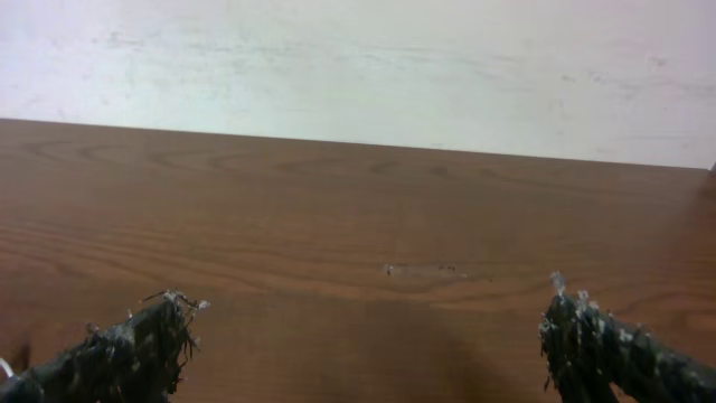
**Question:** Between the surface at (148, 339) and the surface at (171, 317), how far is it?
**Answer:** 10 millimetres

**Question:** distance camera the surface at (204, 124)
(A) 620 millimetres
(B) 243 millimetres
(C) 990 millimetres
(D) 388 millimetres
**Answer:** A

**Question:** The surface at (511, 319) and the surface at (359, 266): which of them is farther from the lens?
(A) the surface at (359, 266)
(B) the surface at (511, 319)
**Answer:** A

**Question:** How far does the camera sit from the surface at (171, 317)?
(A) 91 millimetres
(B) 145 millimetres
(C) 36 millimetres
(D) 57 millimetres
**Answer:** A

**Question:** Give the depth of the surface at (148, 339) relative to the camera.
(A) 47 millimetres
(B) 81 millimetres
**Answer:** B

